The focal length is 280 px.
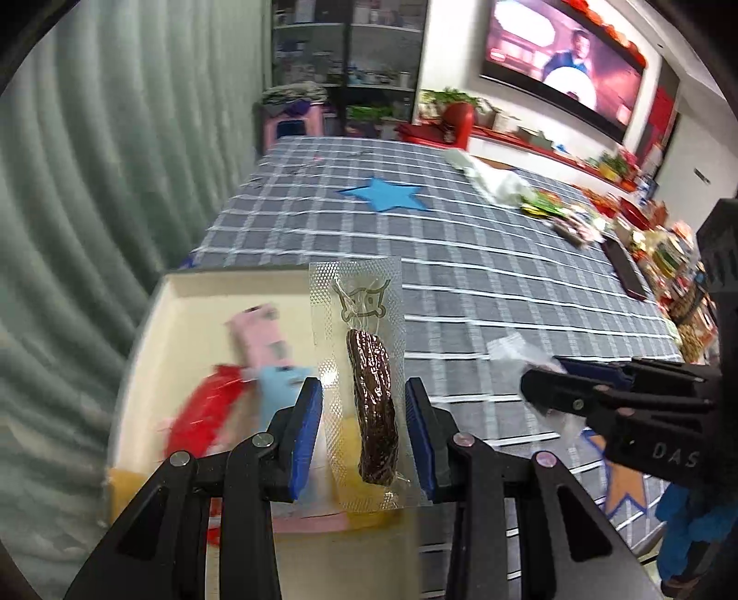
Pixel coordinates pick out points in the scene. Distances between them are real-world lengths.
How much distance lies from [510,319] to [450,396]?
0.362 feet

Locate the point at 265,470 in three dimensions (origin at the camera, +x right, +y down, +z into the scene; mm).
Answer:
(-27, 43, 67)

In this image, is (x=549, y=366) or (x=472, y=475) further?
(x=549, y=366)

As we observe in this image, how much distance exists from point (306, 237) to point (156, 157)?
20.58 inches

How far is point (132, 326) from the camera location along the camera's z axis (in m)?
0.466

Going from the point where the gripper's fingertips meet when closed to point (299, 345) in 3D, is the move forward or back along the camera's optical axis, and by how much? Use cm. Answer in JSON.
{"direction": "forward", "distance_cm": 9.2}

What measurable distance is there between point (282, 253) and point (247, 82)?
4.170 feet

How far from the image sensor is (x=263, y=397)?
0.168 meters

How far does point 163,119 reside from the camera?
16.85 inches

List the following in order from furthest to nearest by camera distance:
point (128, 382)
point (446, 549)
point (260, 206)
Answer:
point (260, 206), point (128, 382), point (446, 549)

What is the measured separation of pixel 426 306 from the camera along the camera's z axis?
0.849 feet

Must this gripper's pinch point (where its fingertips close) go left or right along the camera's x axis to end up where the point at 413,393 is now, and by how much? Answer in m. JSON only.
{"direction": "right", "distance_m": 0.019}

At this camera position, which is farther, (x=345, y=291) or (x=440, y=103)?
(x=440, y=103)

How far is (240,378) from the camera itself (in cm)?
18.5

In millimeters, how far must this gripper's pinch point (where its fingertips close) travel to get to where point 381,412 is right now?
19

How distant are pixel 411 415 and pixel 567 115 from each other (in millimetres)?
2780

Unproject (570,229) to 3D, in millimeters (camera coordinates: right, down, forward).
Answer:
(354, -145, 370)

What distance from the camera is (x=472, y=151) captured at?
162.9 centimetres

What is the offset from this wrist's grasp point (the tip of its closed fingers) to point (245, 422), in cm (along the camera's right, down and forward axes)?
(-8.2, 4.1, 4.7)

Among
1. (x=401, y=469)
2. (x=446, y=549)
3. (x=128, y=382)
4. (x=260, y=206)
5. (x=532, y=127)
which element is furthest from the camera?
(x=532, y=127)

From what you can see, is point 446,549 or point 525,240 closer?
point 446,549

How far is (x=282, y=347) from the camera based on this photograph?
205 millimetres

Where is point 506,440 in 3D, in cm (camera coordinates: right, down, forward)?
(11.2, 9.7, 18.4)

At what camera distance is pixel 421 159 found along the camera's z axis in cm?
47.4

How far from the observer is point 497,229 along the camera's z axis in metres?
0.349

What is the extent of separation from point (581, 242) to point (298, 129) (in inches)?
53.51

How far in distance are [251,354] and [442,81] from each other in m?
2.132
